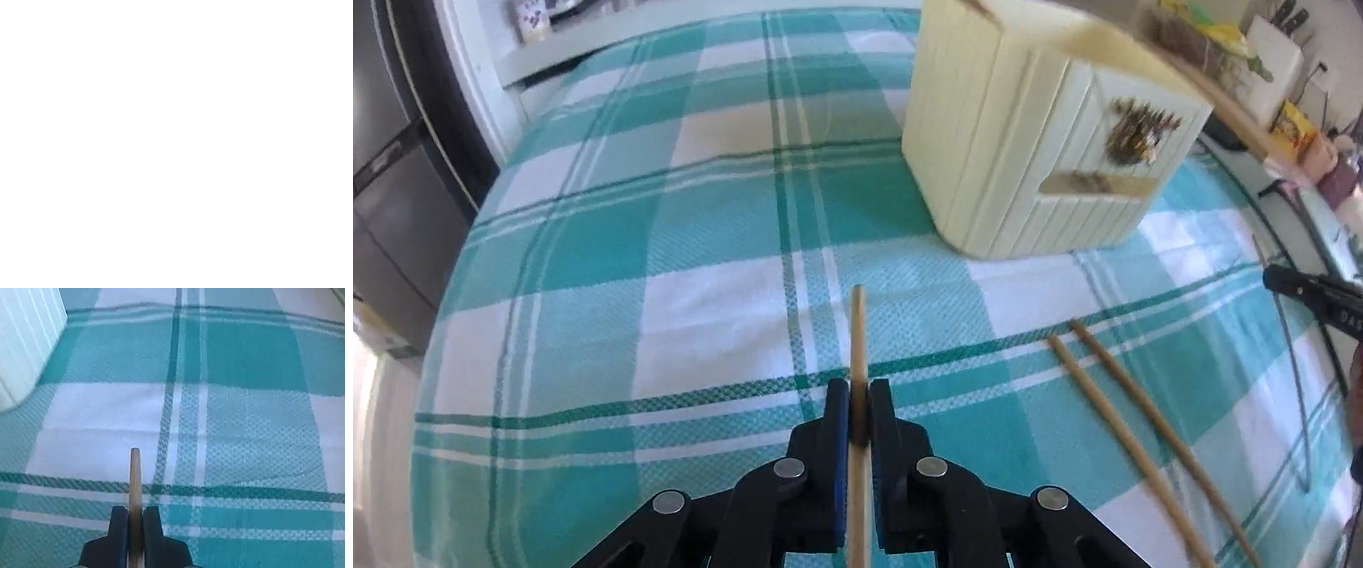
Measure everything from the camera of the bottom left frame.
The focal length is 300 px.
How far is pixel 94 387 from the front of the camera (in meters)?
0.20

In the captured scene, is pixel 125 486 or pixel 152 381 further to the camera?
pixel 152 381

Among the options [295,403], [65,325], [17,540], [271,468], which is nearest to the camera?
[17,540]

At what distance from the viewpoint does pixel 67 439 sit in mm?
174

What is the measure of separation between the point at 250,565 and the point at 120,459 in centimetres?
9.1

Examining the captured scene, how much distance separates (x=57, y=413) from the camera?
0.18 meters

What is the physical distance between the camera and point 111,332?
0.760ft

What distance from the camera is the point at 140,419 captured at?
18.1 cm

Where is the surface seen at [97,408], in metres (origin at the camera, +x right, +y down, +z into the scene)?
(-0.048, -0.012, 0.187)

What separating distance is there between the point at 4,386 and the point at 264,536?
0.590 ft

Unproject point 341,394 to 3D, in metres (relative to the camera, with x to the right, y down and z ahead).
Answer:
(0.124, -0.025, 0.192)

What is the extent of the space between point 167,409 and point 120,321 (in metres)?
0.10

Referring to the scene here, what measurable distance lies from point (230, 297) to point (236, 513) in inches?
7.97

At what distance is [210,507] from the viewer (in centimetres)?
14.9

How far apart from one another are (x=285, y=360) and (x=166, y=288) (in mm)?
139

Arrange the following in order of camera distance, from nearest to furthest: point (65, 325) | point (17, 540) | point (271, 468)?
point (17, 540) < point (271, 468) < point (65, 325)

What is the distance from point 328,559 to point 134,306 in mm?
246

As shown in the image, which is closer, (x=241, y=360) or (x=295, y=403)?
(x=295, y=403)

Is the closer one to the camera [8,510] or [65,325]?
[8,510]

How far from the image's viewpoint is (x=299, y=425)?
0.18m

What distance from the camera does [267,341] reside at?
223 millimetres

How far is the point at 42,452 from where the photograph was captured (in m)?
0.17

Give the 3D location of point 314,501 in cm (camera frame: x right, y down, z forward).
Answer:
(7.9, 3.9, 14.8)
